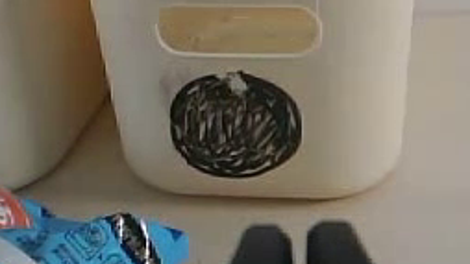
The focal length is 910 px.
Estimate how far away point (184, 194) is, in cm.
49.9
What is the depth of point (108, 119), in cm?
57.5
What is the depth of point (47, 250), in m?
0.367
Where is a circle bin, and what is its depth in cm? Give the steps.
Location: (206, 63)
Opposite edges: (95, 15), (411, 15)
Apparent span = 411 - 95 = 316 px
Real span ≈ 15.7 cm
Depth = focal length · real span / apparent span = 910 · 15.7 / 316 = 45.2 cm
